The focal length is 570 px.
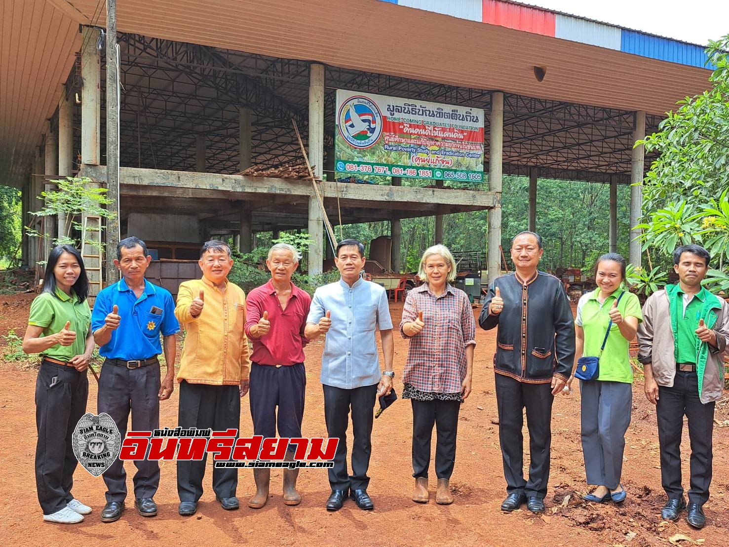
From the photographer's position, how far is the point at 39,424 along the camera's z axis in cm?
336

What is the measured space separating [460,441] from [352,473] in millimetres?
1597

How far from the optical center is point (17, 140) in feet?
78.4

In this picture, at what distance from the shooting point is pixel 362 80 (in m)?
19.2

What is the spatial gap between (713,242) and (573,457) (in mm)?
2162

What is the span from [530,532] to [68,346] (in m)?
2.96

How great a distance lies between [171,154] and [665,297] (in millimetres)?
29225

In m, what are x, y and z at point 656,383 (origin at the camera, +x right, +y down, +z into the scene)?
(1.86, 0.70, 3.63)

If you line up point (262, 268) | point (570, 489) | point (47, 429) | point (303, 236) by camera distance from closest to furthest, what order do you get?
point (47, 429) < point (570, 489) < point (303, 236) < point (262, 268)

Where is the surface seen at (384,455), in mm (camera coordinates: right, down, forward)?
(178, 1607, 5027)

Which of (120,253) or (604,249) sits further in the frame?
(604,249)

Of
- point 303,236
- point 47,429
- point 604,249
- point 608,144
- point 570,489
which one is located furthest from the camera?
point 604,249

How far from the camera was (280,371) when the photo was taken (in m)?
3.62

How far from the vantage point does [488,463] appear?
4.84 m

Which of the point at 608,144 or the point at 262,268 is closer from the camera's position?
the point at 262,268

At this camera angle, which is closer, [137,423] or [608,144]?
[137,423]

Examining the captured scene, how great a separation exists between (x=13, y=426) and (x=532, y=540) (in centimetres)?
523

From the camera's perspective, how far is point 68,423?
3.43 meters

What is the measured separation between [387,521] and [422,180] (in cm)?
3429

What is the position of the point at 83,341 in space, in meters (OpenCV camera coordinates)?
(-1.73, 0.42, 3.52)

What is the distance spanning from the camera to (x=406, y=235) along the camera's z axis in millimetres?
41594

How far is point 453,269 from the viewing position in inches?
152

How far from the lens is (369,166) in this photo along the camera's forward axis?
1506cm
